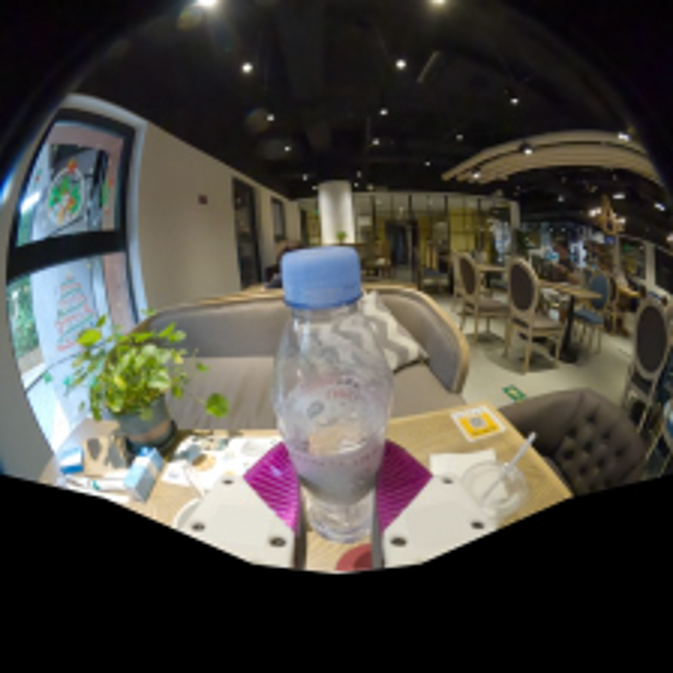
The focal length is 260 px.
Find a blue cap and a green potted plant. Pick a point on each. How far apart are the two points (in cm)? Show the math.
Blue cap: pixel (316, 277), depth ≈ 7.4 cm
Green potted plant: pixel (130, 377), depth ≈ 35.2 cm
Difference across the image ≈ 37.5 cm
Depth difference = 35.2 − 7.4 = 27.8 cm
Total distance = √(difference across the image² + depth difference²) = √(37.5² + 27.8²) = 46.7 cm
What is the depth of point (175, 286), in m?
1.900
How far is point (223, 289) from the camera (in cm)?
287.0
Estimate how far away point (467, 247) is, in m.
5.669
